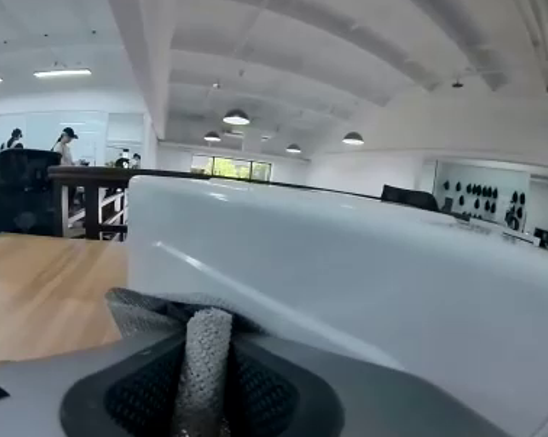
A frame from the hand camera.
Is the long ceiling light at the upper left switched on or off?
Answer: The long ceiling light is switched on.
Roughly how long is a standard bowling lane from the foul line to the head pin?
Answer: About 18 metres (60 feet)
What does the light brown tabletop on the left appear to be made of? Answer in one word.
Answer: Wood
Ranking the point at <199, 240> and the point at <192, 410> by distance from the camera, which comes out farther? Tell me briefly.
Answer: The point at <199, 240>, by depth.
the point at <400, 132> further than 3 m from cam
Yes or no?
Answer: yes
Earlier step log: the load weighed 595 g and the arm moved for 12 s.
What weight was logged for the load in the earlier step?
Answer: The load was logged as weighing 595 g.
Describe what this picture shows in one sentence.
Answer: A wide-angle view from a gripper shows a glossy white surface close up beside a wooden tabletop, in a bright room with a white ceiling, hanging lamps and people in the background.
